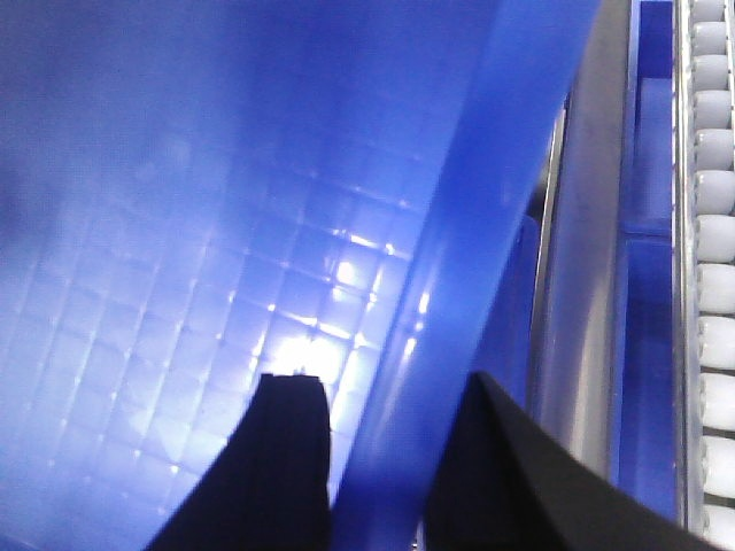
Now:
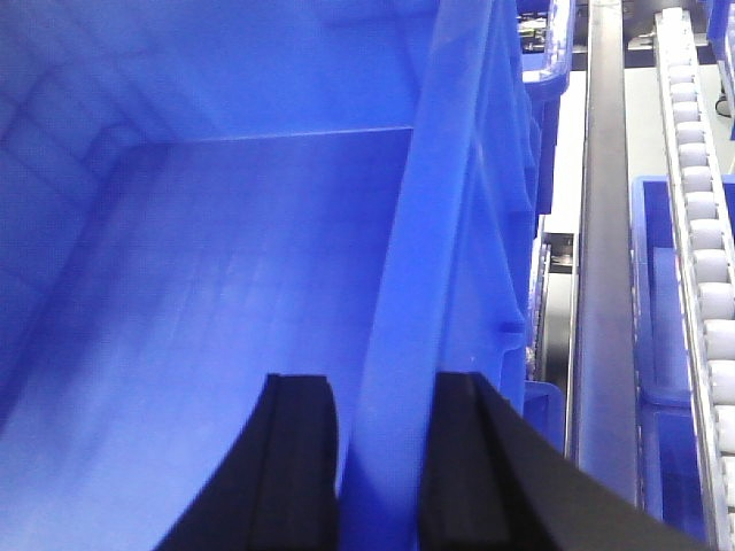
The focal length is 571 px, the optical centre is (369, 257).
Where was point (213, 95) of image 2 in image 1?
out of view
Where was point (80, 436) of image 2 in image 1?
[40, 243]
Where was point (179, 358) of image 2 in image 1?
[137, 156]
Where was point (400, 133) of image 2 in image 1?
out of view
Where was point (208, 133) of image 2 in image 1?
out of view
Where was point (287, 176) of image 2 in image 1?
out of view
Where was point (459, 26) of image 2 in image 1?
out of view
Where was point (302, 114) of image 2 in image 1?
out of view
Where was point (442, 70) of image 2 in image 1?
out of view
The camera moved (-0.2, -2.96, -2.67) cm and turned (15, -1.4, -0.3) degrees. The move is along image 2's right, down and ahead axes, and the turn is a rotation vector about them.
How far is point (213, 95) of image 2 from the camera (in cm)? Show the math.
Same point in image 1: out of view, so can't triangulate
Estimated depth ≈ 36.5 cm
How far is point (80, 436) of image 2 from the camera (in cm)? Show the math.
Same point in image 1: (40, 243)
Lens distortion: small
With the camera's turn undone = (40, 243) rotated by (-15, 1.4, 0.3) degrees = (49, 392)
Disparity in y = 392 - 436 = -44 px
Pixels from centre = 392 - 257 = 135 px
Depth = (focal length * move down - pixels from centre * move ahead) / disparity = (571 * (-2.96) - 135 * (-2.67)) / (-44) = (-1690.16 - (-360.45)) / (-44) = -1329.71 / (-44) = 30.2 cm
